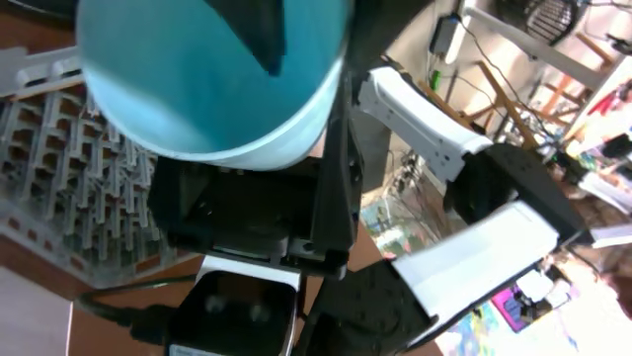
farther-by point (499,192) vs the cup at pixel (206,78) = 216 mm
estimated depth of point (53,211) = 574 mm
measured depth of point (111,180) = 577 mm
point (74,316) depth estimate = 842 mm
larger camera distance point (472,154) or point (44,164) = point (44,164)
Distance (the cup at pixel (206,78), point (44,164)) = 574 mm
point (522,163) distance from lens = 355 mm
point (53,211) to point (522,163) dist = 744 mm
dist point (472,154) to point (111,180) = 594 mm
